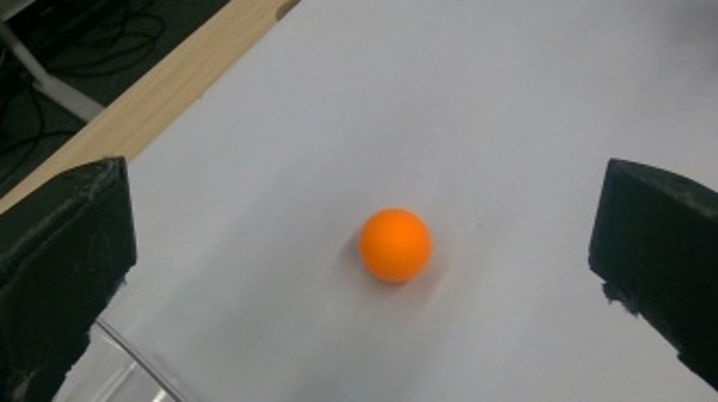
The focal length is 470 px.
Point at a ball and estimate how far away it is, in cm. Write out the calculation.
Position in the image: (396, 243)
Endpoints: (394, 208), (394, 284)
Apparent size = 284 - 208 = 76 px
Real size ~ 4.1 cm
Depth = focal length * real size / apparent size = 470 * 4.1 / 76 = 25.4 cm
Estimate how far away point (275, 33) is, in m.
0.441
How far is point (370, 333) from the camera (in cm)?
26.0
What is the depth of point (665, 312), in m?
0.070
